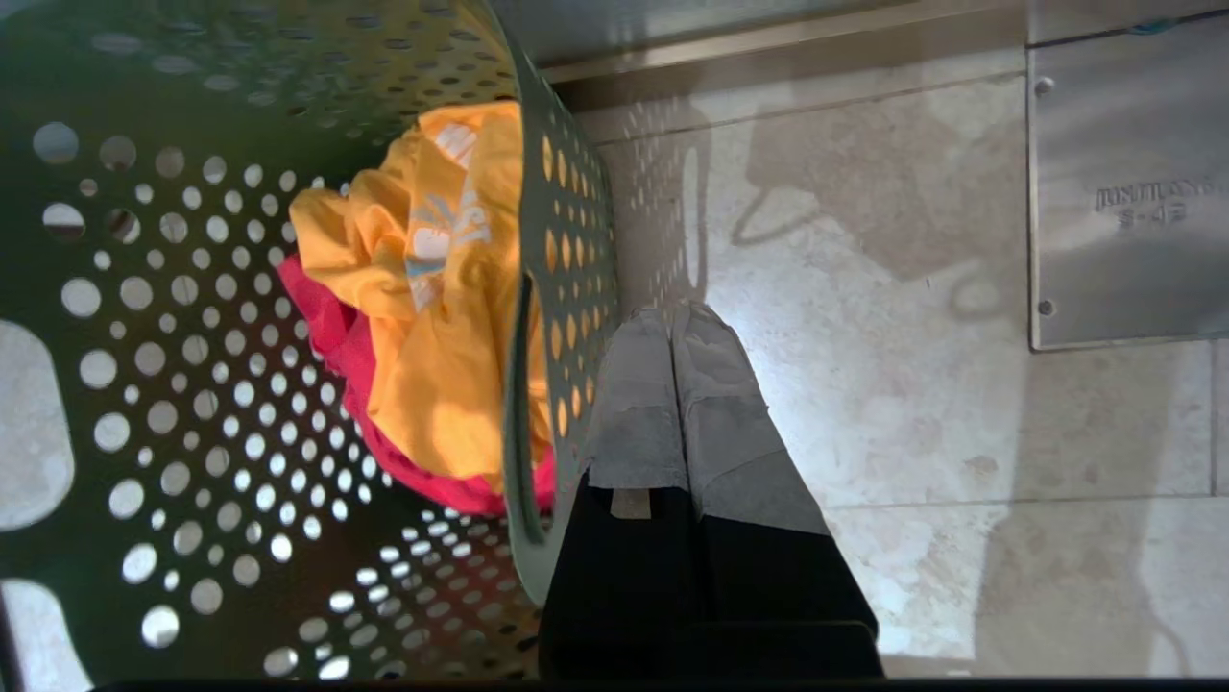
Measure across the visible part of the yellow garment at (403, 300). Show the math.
True size: about 23.2 cm
Edge pixels: (400, 448), (407, 132)
Size in the image = sqrt((407 - 400)^2 + (448 - 132)^2) = 316 px
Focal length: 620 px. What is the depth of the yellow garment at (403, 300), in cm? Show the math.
Distance from the camera = focal length * true size / size in the image = 620 * 23.2 / 316 = 45.5 cm
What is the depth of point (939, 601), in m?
0.538
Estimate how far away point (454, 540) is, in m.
0.526
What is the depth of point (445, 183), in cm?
43.7
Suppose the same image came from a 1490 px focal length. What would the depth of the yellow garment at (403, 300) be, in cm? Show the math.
Distance from the camera = focal length * true size / size in the image = 1490 * 23.2 / 316 = 109.4 cm
